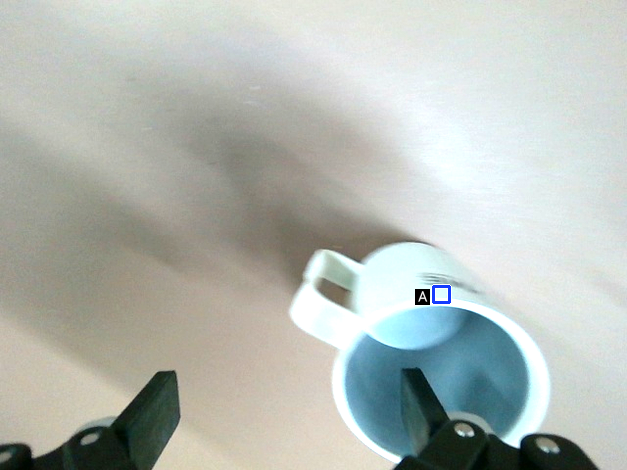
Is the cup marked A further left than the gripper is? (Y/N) N
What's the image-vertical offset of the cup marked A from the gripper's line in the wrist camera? 3.9cm up
